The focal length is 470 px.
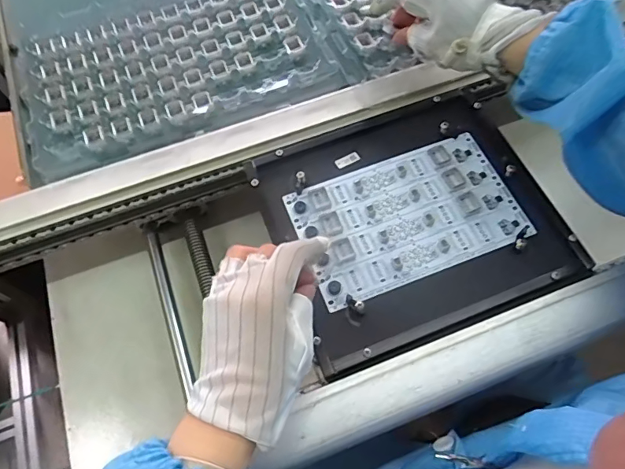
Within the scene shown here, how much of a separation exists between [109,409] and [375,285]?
322 millimetres

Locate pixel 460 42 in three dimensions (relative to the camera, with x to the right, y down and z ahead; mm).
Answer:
(133, -173, 421)

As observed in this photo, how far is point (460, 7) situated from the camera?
0.426m

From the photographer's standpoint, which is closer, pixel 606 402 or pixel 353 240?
pixel 606 402

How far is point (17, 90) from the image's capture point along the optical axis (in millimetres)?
518

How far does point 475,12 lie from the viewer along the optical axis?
0.422 m

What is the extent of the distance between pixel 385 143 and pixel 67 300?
1.307ft

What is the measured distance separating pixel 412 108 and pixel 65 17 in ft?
1.390

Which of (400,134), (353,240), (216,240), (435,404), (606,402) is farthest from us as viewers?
(216,240)

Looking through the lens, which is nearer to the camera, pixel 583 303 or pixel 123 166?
pixel 583 303

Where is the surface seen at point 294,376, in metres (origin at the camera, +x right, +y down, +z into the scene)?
(-0.011, 0.092, 0.302)

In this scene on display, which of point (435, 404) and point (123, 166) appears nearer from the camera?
point (435, 404)

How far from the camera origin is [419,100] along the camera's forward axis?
1.688 ft

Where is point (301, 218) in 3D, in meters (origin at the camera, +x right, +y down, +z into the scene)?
(-0.010, -0.016, 0.459)

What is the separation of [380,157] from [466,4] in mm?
158

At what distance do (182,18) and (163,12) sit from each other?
1.03 inches

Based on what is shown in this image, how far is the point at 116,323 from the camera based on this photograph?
1.730ft

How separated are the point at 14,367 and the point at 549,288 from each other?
111.9 centimetres

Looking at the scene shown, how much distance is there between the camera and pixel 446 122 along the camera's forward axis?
0.486 metres

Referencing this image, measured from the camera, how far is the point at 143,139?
19.68 inches

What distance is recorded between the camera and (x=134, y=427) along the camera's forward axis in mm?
502

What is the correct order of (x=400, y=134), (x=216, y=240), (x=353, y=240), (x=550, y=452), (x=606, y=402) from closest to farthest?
(x=550, y=452), (x=606, y=402), (x=353, y=240), (x=400, y=134), (x=216, y=240)

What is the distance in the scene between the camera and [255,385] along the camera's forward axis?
11.20 inches
